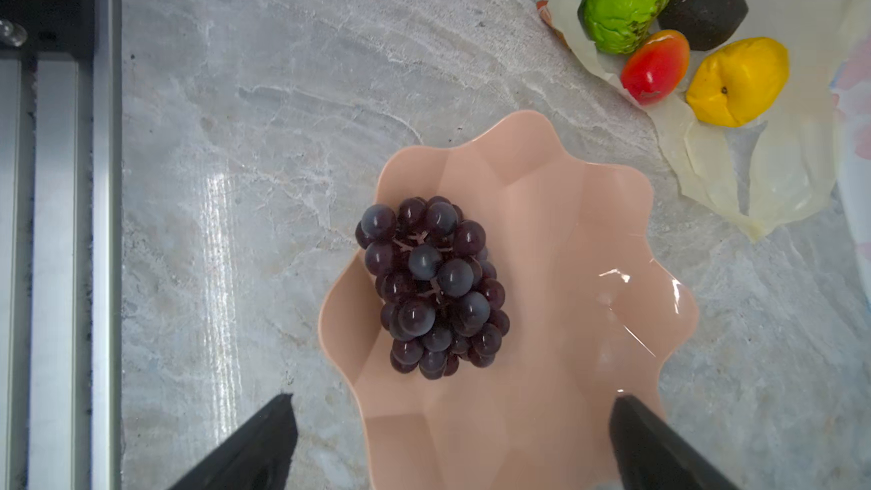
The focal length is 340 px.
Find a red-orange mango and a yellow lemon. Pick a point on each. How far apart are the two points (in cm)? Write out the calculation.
Red-orange mango: at (655, 66), depth ≈ 30.2 cm
Yellow lemon: at (738, 81), depth ≈ 31.3 cm
Gap across the image ≈ 8.4 cm
Depth gap = 31.3 - 30.2 = 1.1 cm
Straight-line distance = sqrt(gap across the image^2 + depth gap^2) = sqrt(8.4^2 + 1.1^2) = 8.5 cm
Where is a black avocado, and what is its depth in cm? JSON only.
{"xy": [702, 13], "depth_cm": 32.8}
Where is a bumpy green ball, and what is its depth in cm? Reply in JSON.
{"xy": [625, 3], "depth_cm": 28.8}
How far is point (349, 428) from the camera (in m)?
0.241
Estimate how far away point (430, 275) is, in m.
0.177
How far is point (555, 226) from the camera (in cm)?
28.0
